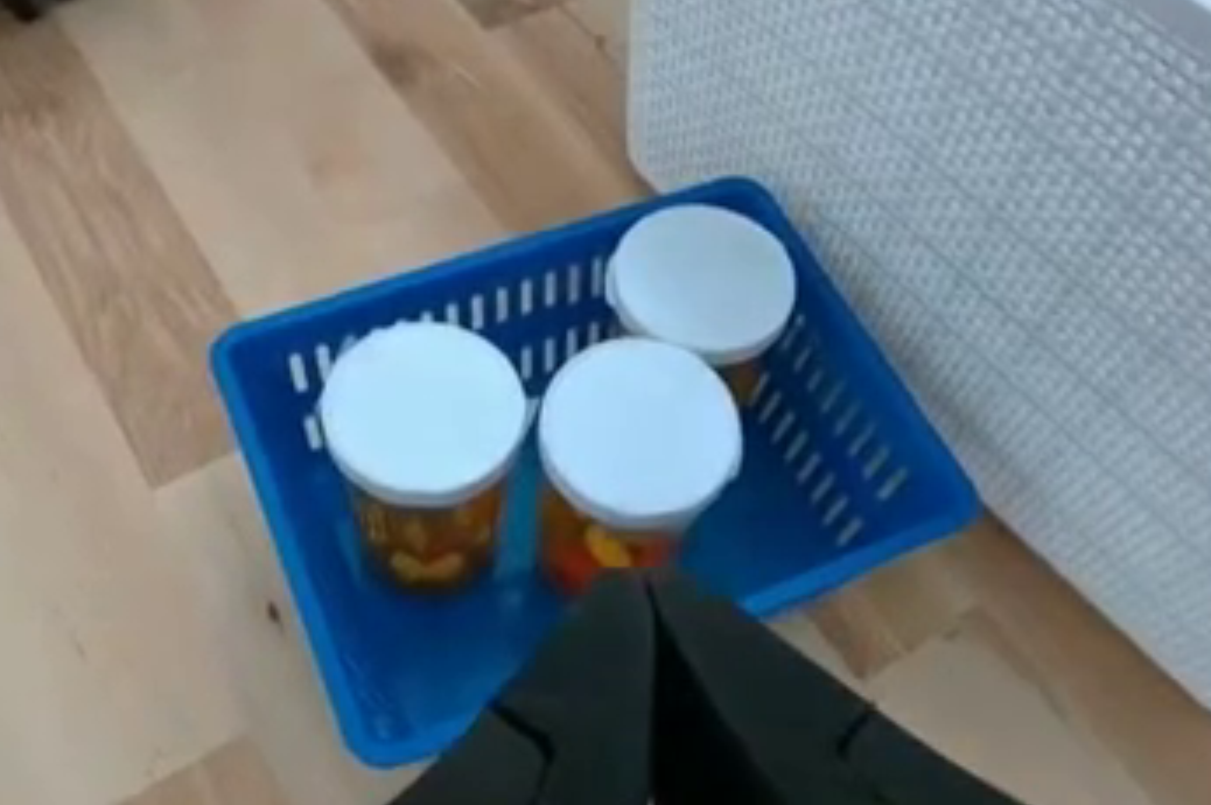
Operator: What's the depth of the white cap at (642, 435) in this frame?
Options: 10.0 inches | 5.3 inches
Robot: 10.0 inches
Operator: Ignore everything else; how wide is the white cap at (642, 435)?
Options: 0.7 inches | 1.1 inches | 1.8 inches
Robot: 1.8 inches
